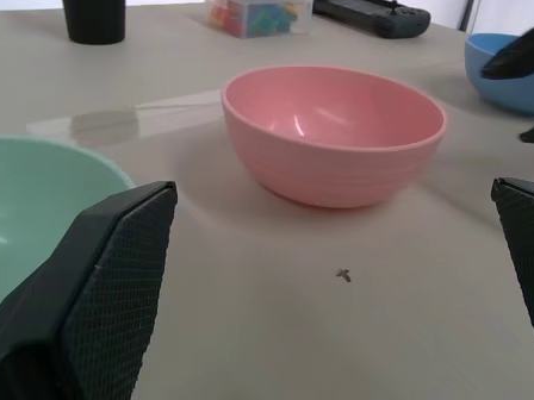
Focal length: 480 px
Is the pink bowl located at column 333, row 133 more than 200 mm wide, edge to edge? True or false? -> False.
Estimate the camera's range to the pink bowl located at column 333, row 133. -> Its depth is about 345 mm.
